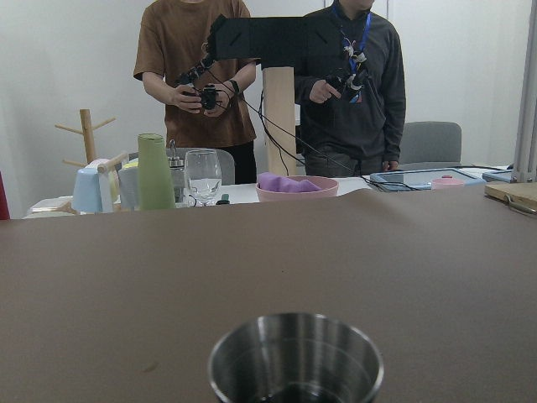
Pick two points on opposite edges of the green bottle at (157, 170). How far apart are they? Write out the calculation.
Actual size ≈ 5.8 cm
Opposite edges: (138, 172), (169, 170)
Size in pixels = √((169 − 138)² + (172 − 170)²) = 31 px
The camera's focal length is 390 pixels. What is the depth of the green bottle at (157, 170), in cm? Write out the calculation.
Depth = focal length × actual size / size in pixels = 390 × 5.8 / 31 = 73.0 cm
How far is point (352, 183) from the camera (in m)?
1.377
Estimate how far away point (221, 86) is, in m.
1.617
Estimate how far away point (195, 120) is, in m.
1.634
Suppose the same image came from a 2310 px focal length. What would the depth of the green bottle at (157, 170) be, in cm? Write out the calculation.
Depth = focal length × actual size / size in pixels = 2310 × 5.8 / 31 = 432.2 cm
